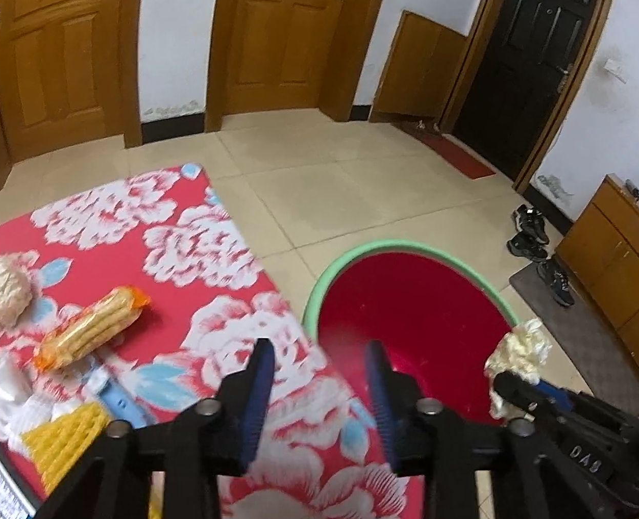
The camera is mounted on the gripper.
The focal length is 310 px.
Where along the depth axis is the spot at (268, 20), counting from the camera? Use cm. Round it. Approximately 141 cm
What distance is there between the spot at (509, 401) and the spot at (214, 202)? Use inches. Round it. Approximately 12 in
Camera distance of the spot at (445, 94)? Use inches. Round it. Approximately 86 in
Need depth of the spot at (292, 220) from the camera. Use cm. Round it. Approximately 118 cm
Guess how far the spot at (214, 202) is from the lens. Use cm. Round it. Approximately 31 cm
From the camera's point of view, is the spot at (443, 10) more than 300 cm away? Nope
